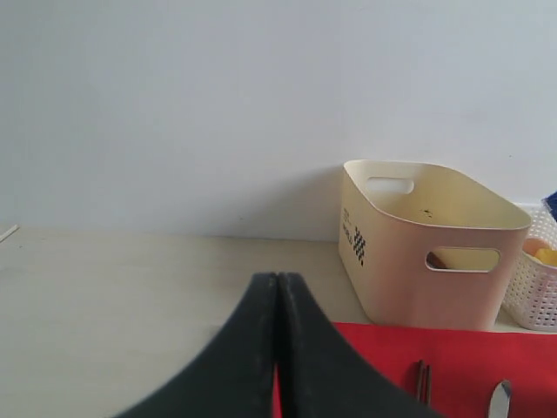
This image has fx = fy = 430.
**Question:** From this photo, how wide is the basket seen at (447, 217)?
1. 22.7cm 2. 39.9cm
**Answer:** 1

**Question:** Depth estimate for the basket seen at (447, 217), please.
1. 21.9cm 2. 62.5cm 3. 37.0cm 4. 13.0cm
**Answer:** 2

